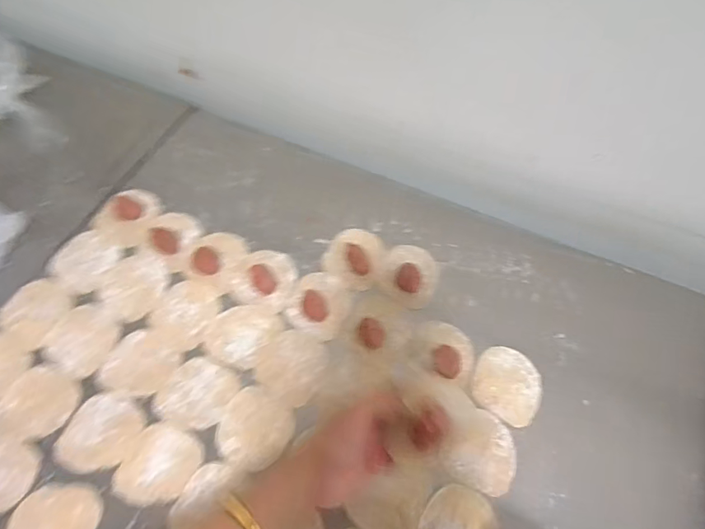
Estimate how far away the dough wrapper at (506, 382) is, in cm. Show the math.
Edge pixels: (476, 362), (540, 405)
Real size ≈ 8.8 cm
Size in pixels = √((540 − 476)² + (405 − 362)²) = 77 px
Focal length ≈ 500 px
Distance from the camera = focal length × real size / size in pixels = 500 × 8.8 / 77 = 57.1 cm
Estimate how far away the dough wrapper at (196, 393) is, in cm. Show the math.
Edge pixels: (217, 363), (176, 423)
Real size ≈ 8.0 cm
Size in pixels = √((217 − 176)² + (423 − 363)²) = 73 px
Distance from the camera = focal length × real size / size in pixels = 500 × 8.0 / 73 = 54.8 cm
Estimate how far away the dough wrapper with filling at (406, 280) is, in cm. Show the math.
Edge pixels: (409, 244), (409, 308)
Real size ≈ 8.0 cm
Size in pixels = 308 − 244 = 64 px
Distance from the camera = focal length × real size / size in pixels = 500 × 8.0 / 64 = 62.5 cm
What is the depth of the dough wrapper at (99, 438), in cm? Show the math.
Edge pixels: (125, 398), (74, 472)
Real size ≈ 9.5 cm
Size in pixels = √((125 − 74)² + (472 − 398)²) = 90 px
Distance from the camera = focal length × real size / size in pixels = 500 × 9.5 / 90 = 52.8 cm
